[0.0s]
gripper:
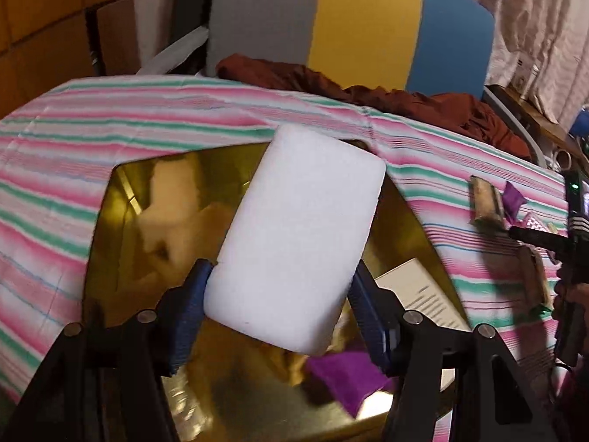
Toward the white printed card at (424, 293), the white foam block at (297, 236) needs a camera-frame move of 4 in to the right, 2 in down and 2 in forward.
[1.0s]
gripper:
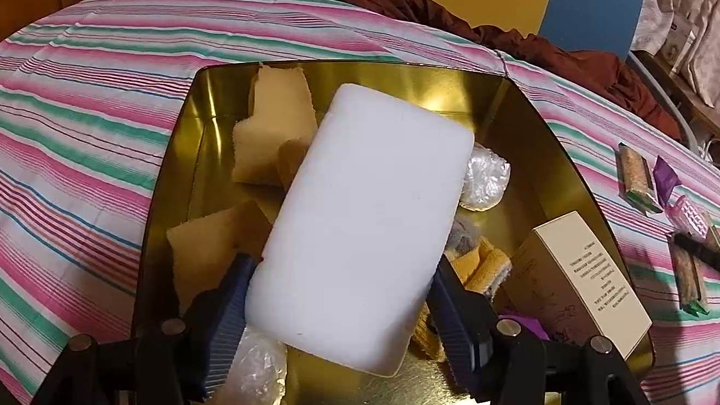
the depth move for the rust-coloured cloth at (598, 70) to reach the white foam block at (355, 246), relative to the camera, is closer
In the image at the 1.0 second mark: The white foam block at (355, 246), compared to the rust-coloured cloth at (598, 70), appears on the left side in the image.
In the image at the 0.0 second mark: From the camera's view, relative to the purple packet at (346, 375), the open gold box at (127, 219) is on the left.
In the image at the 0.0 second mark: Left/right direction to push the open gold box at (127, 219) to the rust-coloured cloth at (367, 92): right.
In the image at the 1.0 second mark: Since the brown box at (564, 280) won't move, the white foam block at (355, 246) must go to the right in the image to meet it.
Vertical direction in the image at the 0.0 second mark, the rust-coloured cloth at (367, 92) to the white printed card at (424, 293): down.
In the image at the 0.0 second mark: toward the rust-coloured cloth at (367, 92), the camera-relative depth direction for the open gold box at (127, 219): farther
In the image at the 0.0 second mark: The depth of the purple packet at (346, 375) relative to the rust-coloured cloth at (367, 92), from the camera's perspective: closer.
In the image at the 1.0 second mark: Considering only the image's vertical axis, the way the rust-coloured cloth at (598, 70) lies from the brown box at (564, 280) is up.
